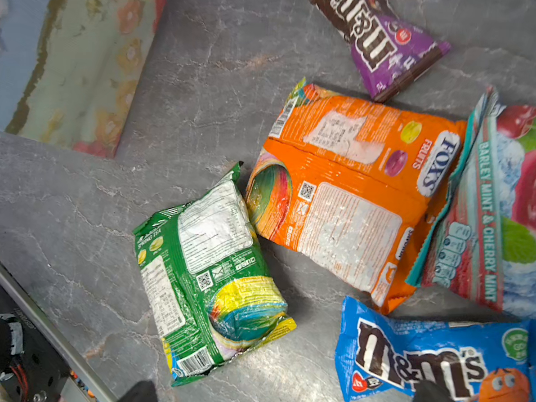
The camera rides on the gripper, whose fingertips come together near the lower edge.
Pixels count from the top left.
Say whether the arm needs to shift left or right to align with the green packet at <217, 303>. Looks like left.
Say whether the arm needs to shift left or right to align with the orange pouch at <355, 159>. Looks like right.
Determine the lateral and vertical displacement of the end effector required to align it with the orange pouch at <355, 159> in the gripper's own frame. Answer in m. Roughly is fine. The gripper should go 0.05m right and 0.03m up.
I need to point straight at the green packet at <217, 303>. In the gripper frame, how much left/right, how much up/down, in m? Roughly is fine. It's 0.05m left and 0.07m down.
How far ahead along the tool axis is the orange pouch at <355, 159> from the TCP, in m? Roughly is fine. 0.15m forward.
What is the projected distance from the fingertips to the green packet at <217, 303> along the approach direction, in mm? Approx. 122mm.
